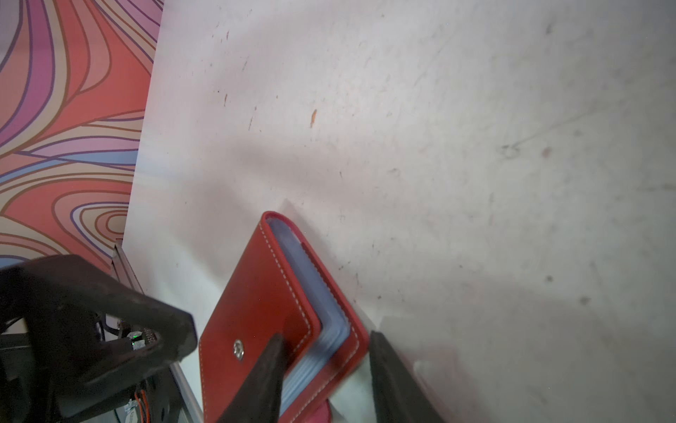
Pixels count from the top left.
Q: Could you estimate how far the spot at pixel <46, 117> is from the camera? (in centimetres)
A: 38.6 cm
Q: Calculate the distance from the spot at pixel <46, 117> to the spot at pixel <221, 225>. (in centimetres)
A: 44.3 cm
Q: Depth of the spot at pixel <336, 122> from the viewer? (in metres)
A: 0.124 m
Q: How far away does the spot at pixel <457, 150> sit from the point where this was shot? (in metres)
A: 0.085 m
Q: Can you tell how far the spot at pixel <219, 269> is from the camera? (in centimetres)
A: 18.9 cm
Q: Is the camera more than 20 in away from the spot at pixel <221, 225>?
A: nope
